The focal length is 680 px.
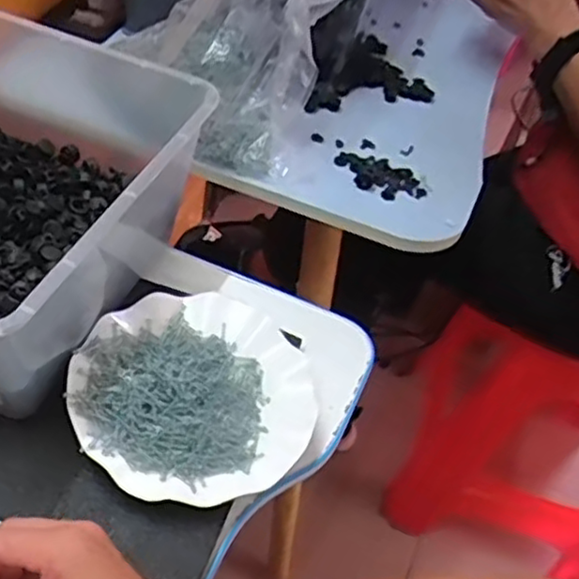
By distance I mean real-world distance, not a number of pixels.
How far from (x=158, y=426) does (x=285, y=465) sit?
0.10 m

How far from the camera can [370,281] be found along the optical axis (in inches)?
43.36

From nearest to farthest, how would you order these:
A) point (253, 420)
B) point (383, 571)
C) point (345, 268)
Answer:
1. point (253, 420)
2. point (345, 268)
3. point (383, 571)

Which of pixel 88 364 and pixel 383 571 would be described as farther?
pixel 383 571

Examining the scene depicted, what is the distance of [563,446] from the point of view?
4.556ft

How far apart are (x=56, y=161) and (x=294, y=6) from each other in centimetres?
24.6

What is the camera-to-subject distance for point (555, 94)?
78.1 cm

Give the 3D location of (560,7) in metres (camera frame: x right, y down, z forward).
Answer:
(0.257, -0.268, 0.763)

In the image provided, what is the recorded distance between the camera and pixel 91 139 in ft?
2.17

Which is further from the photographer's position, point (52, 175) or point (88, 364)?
point (52, 175)

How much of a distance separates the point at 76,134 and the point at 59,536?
0.42 metres

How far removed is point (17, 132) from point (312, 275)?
0.36 metres

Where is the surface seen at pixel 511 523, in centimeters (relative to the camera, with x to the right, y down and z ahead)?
(35.4, 37.8, 111.2)

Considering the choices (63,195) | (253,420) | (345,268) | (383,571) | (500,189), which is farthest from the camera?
(383,571)

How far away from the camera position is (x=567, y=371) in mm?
949

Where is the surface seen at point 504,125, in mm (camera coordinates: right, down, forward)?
(353, -266, 1276)

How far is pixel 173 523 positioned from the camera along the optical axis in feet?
1.48

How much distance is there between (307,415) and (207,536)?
4.81 inches

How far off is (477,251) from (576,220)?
9.8 cm

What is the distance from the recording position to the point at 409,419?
1288 millimetres

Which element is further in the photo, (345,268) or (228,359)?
(345,268)

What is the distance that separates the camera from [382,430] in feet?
4.24

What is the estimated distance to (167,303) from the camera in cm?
55.9
